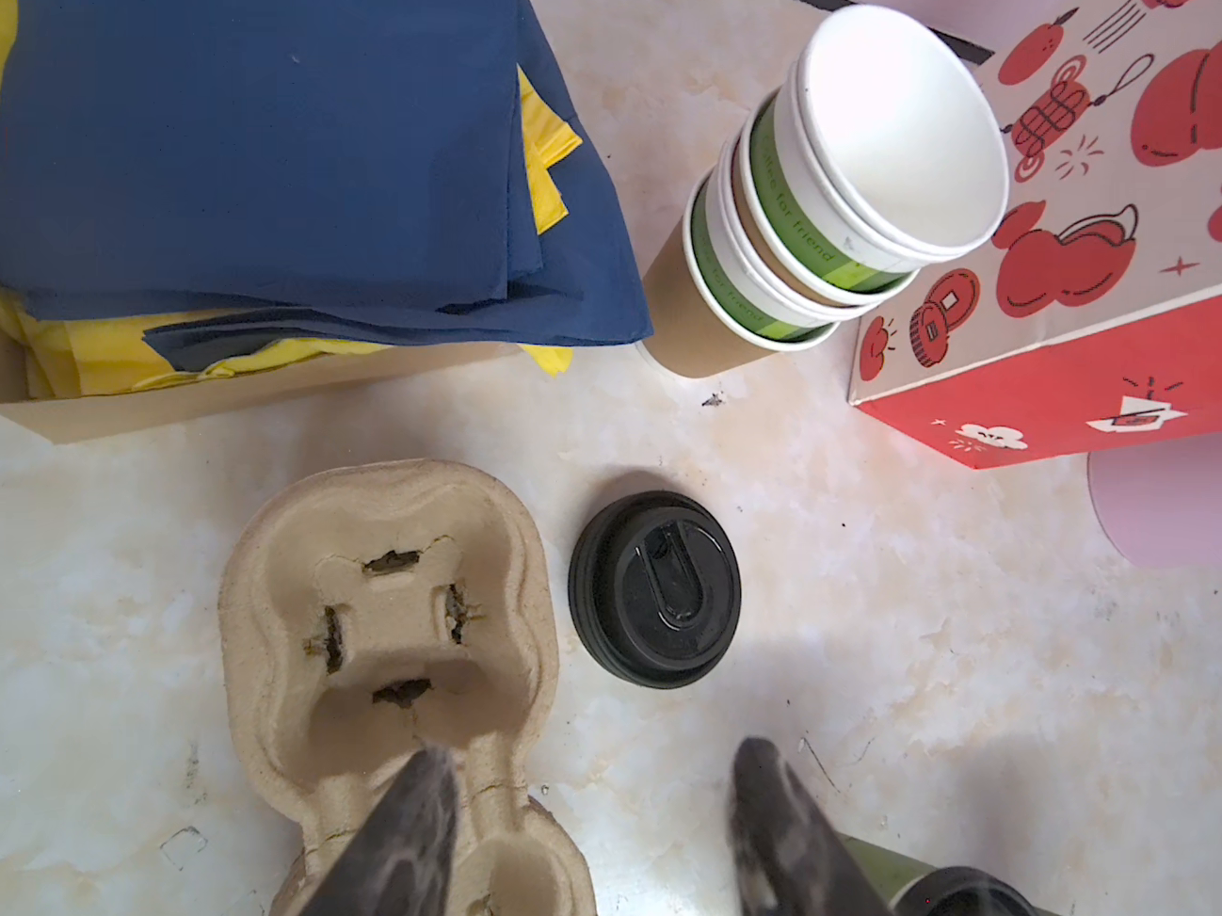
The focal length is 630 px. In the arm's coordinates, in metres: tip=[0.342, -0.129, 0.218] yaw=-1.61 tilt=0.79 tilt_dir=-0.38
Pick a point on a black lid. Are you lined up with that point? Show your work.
Black lid: at (656, 574)
Spot straight below the gripper: (440, 678)
Gap right in the picture ≈ 0.101 m
Gap up in the picture ≈ 0.040 m
Picture right, in the arm's axes = (cos(yaw), sin(yaw)) = (cos(-1.61), sin(-1.61)) = (-0.039, -0.999)
Picture up, in the arm's axes = (-sin(yaw), cos(yaw)) = (0.999, -0.039)
Move = gap right × picture right + gap up × picture up = 0.101 × (-0.039, -0.999) + 0.040 × (0.999, -0.039) = (0.036, -0.102) m
Goal = tip + move = (0.342, -0.129) + (0.036, -0.102) = (0.378, -0.231) m
Length of the move = √(0.036² + (-0.102)²) = 0.108 m
Lined up (within 0.02 m)? 0.108 ≥ 0.02, so no
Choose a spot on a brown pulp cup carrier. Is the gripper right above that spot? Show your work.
Brown pulp cup carrier: at (386, 602)
Spot straight below the gripper: (440, 678)
Gap right in the picture ≈ -0.022 m
Gap up in the picture ≈ 0.028 m
Picture right, in the arm's axes = (cos(yaw), sin(yaw)) = (cos(-1.61), sin(-1.61)) = (-0.039, -0.999)
Picture up, in the arm's axes = (-sin(yaw), cos(yaw)) = (0.999, -0.039)
Move = gap right × picture right + gap up × picture up = -0.022 × (-0.039, -0.999) + 0.028 × (0.999, -0.039) = (0.029, 0.021) m
Goal = tip + move = (0.342, -0.129) + (0.029, 0.021) = (0.371, -0.108) m
Length of the move = √(0.029² + 0.021²) = 0.036 m
Lined up (within 0.02 m)? 0.036 ≥ 0.02, so no
